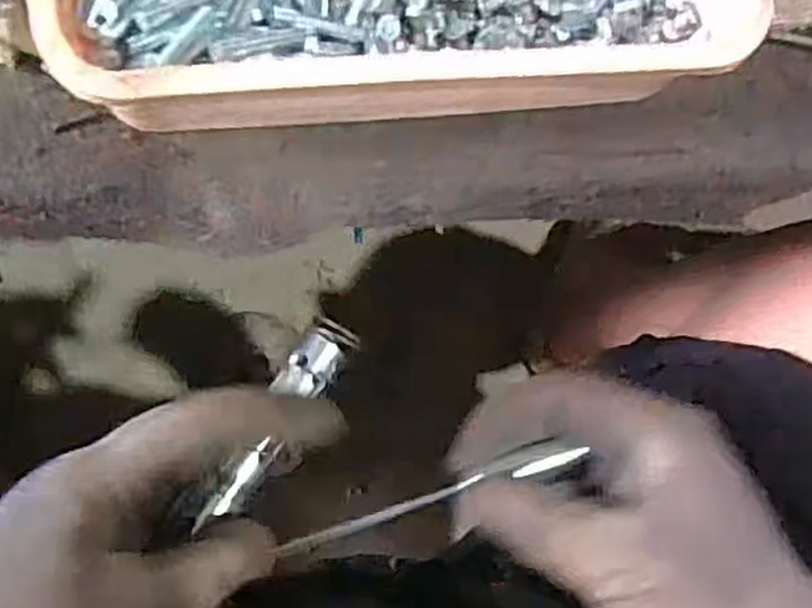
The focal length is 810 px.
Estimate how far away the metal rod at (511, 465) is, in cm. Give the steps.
Edge pixels: (285, 542), (592, 455)
Physical size ≈ 10.7 cm
Size in pixels = √((592 − 285)² + (542 − 455)²) = 319 px
Distance = focal length × physical size / size in pixels = 810 × 10.7 / 319 = 27.2 cm
